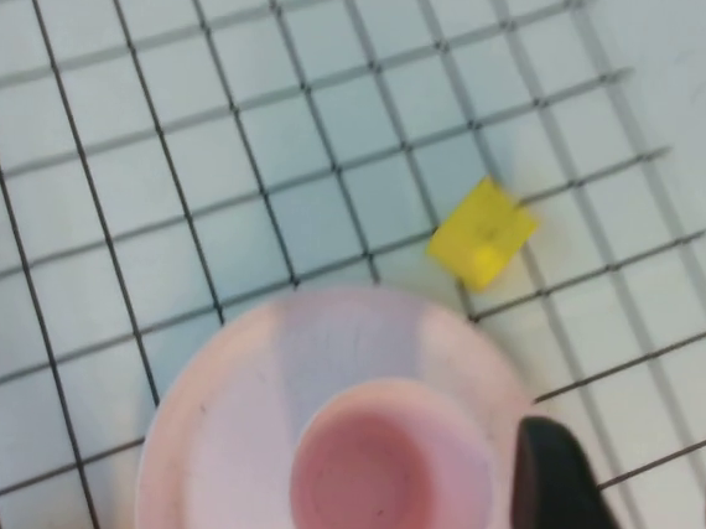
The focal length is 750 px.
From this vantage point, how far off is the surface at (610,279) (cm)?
39.9
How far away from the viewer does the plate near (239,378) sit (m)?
0.364
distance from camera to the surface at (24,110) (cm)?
38.2
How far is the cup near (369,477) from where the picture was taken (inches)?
14.3
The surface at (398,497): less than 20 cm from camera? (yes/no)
no
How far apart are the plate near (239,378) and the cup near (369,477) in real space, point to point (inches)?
3.1
